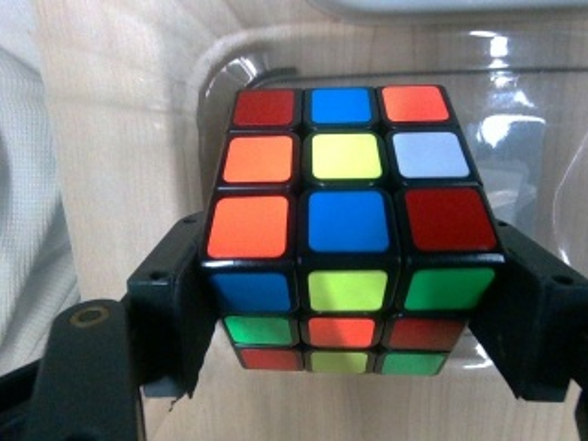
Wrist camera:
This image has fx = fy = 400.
Query: how far is the puzzle cube near (350, 221) from the point at (414, 78) in real life
Answer in cm. Tell me briefly.
Result: Somewhere around 8.4 cm.
Query: please estimate depth for the point at (320, 225)
Answer in cm. Tell me briefly.
Result: I'd say 7.8 cm.
Query: The puzzle cube near (350, 221): more than 5 cm from the lens or not?
Result: Yes
